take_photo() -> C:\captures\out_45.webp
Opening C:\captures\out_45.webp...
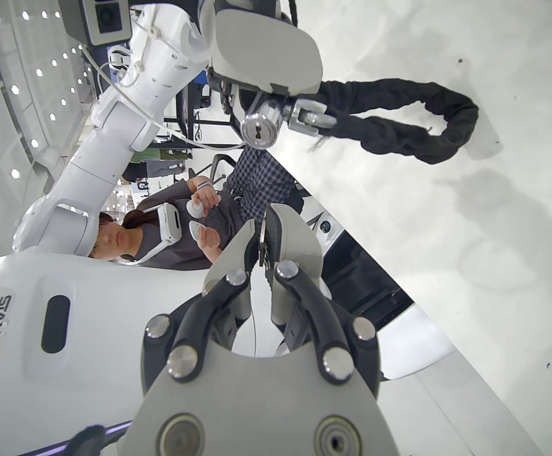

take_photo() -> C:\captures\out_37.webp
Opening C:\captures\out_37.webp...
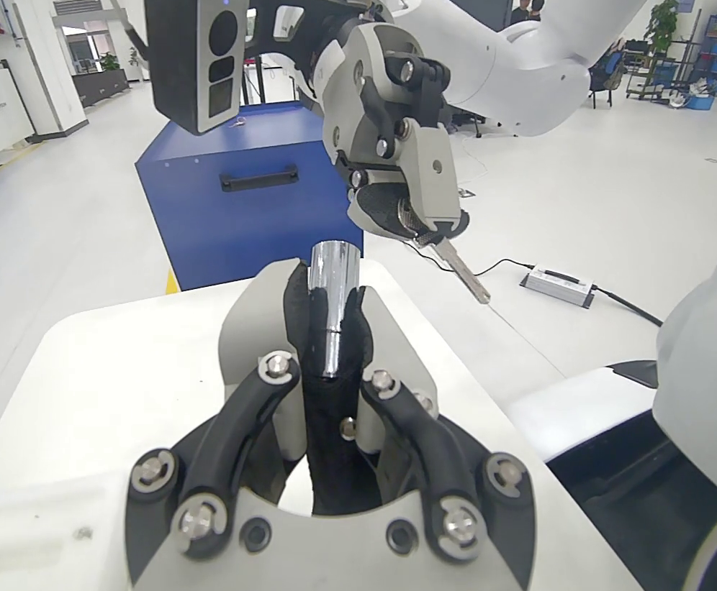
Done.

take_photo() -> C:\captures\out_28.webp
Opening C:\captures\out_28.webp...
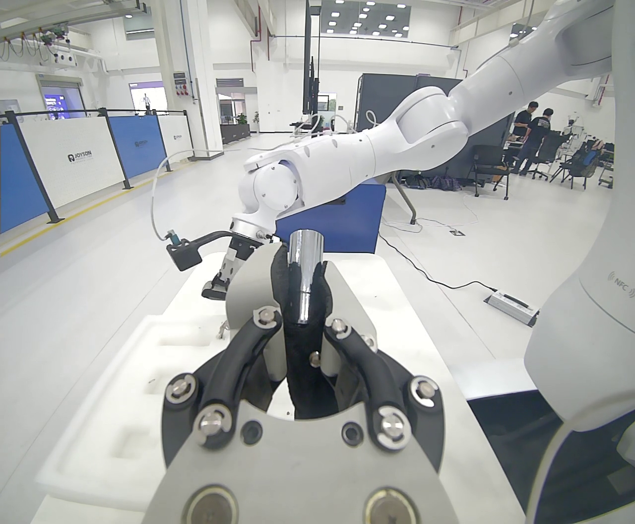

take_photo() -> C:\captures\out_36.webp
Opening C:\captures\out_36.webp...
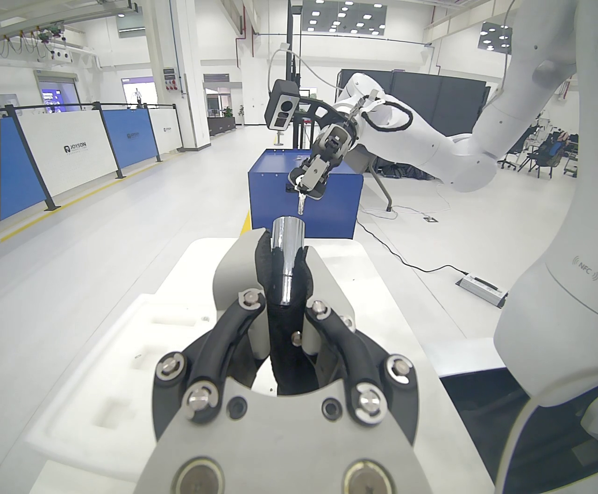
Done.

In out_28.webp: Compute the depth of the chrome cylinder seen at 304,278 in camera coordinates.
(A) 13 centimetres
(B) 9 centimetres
A
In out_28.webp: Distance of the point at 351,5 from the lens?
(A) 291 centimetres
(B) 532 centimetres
B
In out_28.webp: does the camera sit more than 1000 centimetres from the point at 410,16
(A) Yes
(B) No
B
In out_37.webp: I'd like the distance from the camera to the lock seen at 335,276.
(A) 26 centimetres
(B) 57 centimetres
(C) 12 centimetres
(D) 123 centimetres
C
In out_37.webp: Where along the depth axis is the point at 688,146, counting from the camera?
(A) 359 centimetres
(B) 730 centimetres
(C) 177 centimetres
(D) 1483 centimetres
A
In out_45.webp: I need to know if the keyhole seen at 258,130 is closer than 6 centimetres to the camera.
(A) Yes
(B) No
B
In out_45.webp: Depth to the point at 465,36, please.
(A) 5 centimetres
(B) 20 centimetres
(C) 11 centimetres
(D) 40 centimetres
B
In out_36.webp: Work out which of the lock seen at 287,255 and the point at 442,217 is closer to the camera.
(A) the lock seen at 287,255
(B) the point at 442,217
A
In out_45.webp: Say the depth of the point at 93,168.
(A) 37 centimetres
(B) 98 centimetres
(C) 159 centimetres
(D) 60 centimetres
A
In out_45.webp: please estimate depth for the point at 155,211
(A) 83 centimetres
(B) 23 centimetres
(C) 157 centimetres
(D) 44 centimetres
A
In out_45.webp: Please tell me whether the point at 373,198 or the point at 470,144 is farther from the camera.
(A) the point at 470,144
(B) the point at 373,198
B
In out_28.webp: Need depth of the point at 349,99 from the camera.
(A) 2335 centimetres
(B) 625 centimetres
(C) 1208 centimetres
B
